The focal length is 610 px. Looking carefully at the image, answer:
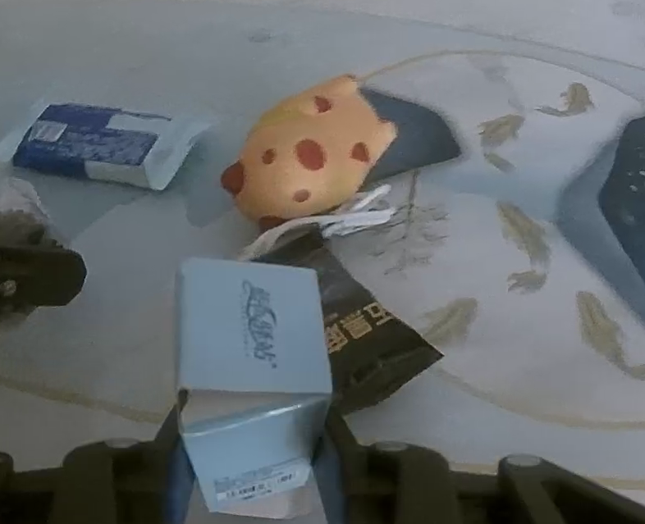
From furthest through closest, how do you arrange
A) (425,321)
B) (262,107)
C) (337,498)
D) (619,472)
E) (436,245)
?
(262,107) → (436,245) → (425,321) → (619,472) → (337,498)

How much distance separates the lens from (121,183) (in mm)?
278

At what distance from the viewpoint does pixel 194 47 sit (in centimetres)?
35.8

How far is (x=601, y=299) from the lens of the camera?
24.7 centimetres

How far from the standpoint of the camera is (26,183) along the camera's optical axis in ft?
0.906

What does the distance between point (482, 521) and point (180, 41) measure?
0.347 metres

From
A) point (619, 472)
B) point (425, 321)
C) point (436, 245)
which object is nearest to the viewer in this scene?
point (619, 472)

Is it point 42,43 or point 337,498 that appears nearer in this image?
point 337,498

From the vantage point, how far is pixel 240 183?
8.99 inches

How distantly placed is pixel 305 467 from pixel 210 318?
0.038 meters

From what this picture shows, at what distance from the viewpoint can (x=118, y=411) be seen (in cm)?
20.6

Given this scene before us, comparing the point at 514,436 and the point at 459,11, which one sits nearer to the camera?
the point at 514,436

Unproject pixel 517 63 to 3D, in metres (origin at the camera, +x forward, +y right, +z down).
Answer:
(0.361, 0.125, -0.125)

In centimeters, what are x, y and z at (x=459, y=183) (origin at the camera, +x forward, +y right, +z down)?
(28.7, 6.6, -3.8)

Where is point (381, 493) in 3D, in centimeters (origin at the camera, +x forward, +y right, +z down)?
(9.5, 1.0, 3.8)

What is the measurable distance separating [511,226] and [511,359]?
7.0 cm

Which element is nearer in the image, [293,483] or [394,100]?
[293,483]

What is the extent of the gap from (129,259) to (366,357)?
0.124 m

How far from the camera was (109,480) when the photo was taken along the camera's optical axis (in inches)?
3.13

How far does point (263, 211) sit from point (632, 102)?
26.4 centimetres

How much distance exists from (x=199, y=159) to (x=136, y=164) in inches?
1.38

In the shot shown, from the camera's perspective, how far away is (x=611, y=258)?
26.2cm

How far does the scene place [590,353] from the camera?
230 millimetres
